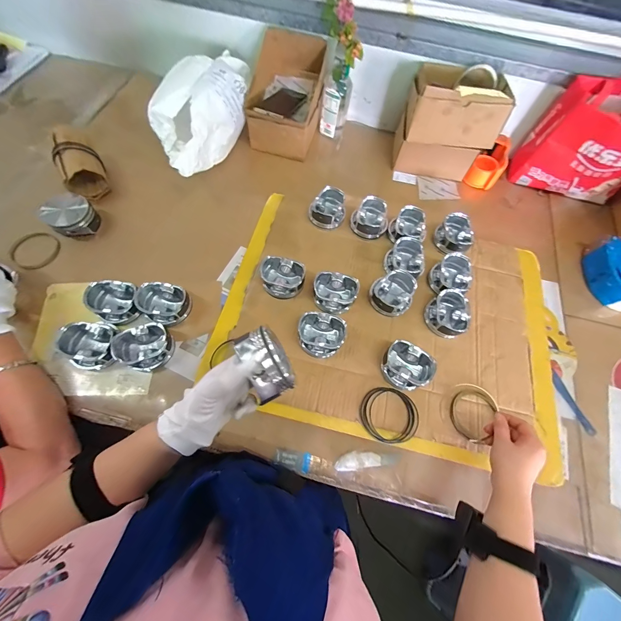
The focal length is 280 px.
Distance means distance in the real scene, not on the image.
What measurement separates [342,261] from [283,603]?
541mm

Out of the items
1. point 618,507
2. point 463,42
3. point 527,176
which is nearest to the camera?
point 618,507

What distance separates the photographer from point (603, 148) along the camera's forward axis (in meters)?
0.587

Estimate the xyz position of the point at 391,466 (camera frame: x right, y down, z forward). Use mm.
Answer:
(136, 261, 468)

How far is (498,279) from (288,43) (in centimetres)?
76.4

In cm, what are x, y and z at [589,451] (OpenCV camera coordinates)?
(49.2, 24.8, 49.2)

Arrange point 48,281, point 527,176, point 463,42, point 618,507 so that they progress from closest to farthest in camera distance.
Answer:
point 618,507, point 48,281, point 463,42, point 527,176

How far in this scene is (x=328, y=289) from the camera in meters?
0.575

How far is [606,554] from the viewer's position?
437 mm

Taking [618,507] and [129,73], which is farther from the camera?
[129,73]

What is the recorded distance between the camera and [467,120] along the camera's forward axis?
0.599 m

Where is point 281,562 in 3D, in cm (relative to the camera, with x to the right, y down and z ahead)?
(-2.1, 18.2, 20.2)

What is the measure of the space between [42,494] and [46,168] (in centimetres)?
77.1

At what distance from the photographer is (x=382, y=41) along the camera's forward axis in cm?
63.3

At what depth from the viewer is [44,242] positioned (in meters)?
0.574

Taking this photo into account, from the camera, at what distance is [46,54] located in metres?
0.830

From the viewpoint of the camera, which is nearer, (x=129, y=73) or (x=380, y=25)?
(x=380, y=25)

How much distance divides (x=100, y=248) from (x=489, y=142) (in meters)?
0.884

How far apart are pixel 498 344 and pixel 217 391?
545 millimetres

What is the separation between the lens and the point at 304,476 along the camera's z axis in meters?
0.452

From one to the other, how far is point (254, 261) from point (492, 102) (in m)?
0.587

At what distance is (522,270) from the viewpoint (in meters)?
0.626

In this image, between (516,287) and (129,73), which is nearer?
(516,287)
